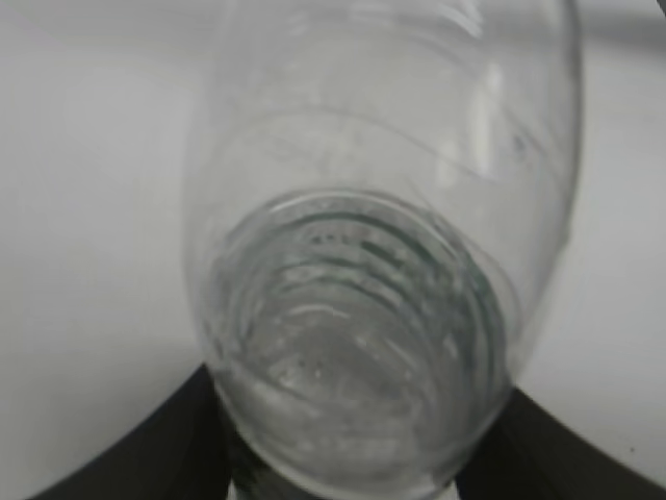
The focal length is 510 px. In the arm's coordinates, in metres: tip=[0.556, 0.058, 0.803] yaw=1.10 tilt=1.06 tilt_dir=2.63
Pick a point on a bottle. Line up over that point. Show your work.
Bottle: at (375, 271)
Where the gripper would land: (332, 444)
Offset right in the image ≈ 0.017 m
Offset up in the image ≈ 0.066 m
Image right, in the arm's axes = (cos(yaw), sin(yaw)) = (cos(1.10), sin(1.10)) = (0.454, 0.891)
Image up, in the arm's axes = (-sin(yaw), cos(yaw)) = (-0.891, 0.454)
Move = offset right × image right + offset up × image up = 0.017 × (0.454, 0.891) + 0.066 × (-0.891, 0.454) = (-0.051, 0.045) m
Target = tip + move = (0.556, 0.058) + (-0.051, 0.045) = (0.505, 0.103) m
Distance to move = √((-0.051)² + 0.045²) = 0.068 m
Lined up to begin with (within 0.02 m)? 0.068 ≥ 0.02, so no
